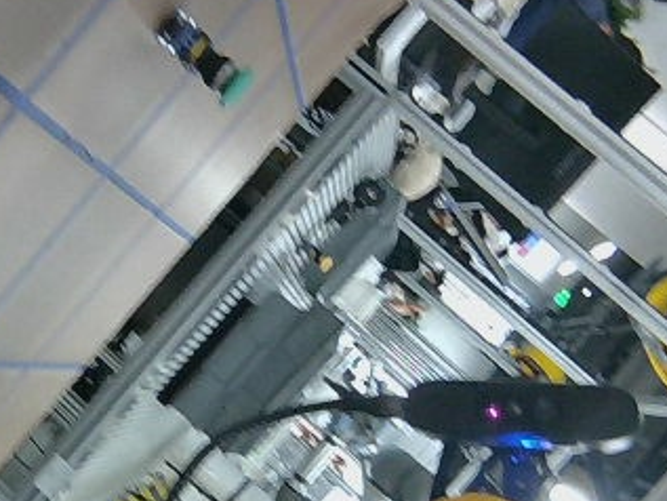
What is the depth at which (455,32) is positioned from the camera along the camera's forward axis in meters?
1.358

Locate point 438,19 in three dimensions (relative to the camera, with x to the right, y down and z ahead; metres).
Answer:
(0.137, -0.305, 1.365)

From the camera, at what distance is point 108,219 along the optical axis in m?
1.026

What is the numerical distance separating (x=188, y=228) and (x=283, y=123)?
0.635 feet

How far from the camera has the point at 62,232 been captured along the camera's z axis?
3.063 feet

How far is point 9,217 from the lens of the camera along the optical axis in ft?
2.624

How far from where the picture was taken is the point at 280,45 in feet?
3.609

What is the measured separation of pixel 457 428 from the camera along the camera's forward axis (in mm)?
409

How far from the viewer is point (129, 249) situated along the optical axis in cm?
117.5

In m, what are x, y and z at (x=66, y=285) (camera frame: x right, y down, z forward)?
(-0.298, 0.037, 1.068)

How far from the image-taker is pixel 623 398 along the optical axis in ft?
1.282

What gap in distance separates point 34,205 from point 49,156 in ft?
0.211

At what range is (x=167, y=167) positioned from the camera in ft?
3.485

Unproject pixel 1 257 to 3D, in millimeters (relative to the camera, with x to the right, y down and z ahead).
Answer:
(-295, 5, 846)

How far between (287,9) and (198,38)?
260 millimetres
